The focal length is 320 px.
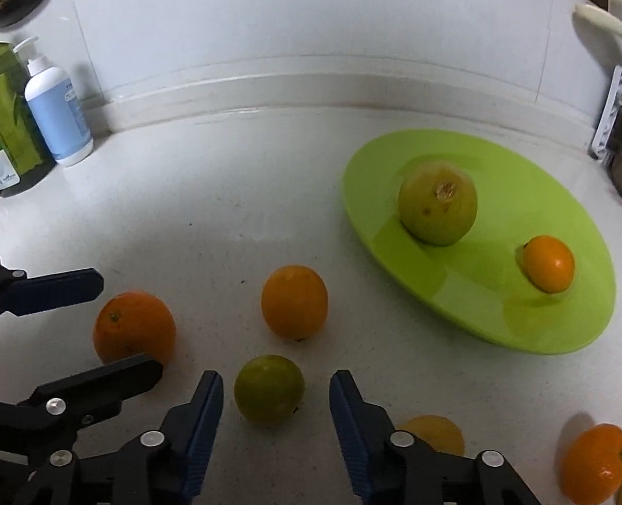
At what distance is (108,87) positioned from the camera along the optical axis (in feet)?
1.068

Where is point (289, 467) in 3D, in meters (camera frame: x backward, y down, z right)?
(-0.108, 0.087, -0.007)

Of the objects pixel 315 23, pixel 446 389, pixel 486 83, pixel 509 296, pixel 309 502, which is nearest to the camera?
pixel 309 502

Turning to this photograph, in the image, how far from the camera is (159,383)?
133 millimetres

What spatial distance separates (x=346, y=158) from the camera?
0.265m

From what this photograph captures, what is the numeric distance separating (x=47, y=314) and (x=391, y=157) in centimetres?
27.8

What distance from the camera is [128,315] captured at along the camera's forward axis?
12.1cm

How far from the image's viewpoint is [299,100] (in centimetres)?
34.8

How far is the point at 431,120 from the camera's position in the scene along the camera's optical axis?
1.097 ft

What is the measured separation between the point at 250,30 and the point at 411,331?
34.6 centimetres

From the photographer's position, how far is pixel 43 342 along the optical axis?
14.4 centimetres

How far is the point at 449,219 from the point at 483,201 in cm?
9.0

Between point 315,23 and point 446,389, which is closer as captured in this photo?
point 446,389

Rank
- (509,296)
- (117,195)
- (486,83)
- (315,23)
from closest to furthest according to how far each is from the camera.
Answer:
(509,296)
(117,195)
(315,23)
(486,83)

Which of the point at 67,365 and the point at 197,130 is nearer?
the point at 67,365

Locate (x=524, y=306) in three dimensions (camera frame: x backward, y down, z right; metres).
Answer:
(-0.149, 0.026, 0.122)

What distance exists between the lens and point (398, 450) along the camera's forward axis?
2.64 inches

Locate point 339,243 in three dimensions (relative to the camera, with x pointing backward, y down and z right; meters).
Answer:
(-0.195, -0.005, 0.018)

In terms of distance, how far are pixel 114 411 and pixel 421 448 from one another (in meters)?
0.101

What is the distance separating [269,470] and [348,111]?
34.8cm

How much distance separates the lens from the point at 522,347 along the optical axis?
12.2cm

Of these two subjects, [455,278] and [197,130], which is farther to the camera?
[197,130]
